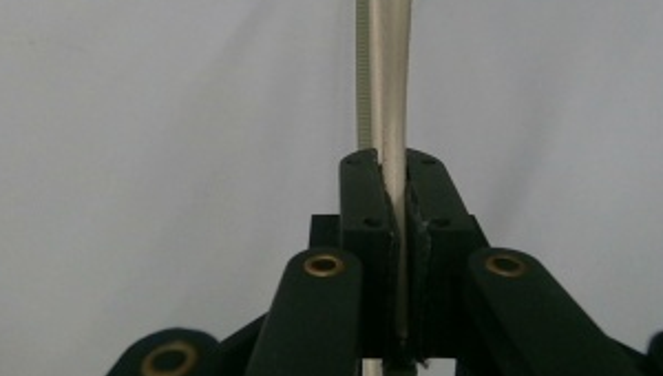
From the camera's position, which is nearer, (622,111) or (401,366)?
(401,366)

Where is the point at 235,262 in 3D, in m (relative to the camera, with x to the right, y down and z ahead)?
(-0.038, 0.029, 0.191)

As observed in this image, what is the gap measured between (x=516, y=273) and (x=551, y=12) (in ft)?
0.614

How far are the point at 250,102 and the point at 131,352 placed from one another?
17.5cm

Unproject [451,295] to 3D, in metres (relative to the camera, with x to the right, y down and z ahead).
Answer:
(0.020, 0.018, 0.081)

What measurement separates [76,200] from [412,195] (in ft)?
0.596

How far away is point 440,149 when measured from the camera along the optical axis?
0.196 meters

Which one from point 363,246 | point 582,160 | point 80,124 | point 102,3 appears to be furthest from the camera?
point 102,3

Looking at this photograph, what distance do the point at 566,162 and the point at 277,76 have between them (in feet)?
0.435

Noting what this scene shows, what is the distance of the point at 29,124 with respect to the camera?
243mm

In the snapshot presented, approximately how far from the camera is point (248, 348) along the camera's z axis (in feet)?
0.227

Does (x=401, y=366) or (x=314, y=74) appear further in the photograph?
(x=314, y=74)

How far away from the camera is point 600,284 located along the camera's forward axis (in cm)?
16.3

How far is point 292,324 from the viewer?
6.3 centimetres

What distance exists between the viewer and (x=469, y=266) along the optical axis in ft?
0.242

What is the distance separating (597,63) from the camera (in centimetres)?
19.9

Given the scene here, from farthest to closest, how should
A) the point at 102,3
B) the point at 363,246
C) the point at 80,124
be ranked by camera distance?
the point at 102,3
the point at 80,124
the point at 363,246

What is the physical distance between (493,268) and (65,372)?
0.176m

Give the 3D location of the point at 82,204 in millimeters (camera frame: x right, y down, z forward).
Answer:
(-111, 7, 216)

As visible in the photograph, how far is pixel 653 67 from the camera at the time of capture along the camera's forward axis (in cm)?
19.4

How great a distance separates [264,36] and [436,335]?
196mm

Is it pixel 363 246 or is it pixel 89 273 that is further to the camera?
pixel 89 273

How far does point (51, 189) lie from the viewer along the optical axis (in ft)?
0.732
